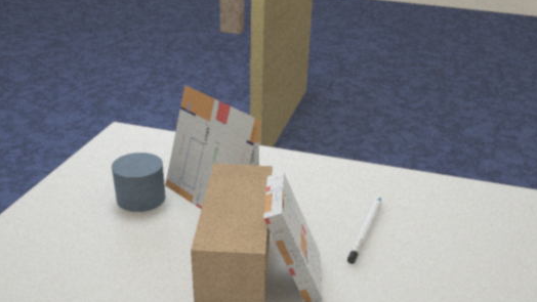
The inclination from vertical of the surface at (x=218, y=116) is 18°.
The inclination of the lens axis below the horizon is 29°.
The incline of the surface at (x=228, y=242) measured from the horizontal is 0°.
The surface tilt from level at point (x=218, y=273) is 90°.
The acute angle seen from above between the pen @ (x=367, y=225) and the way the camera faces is 22°.
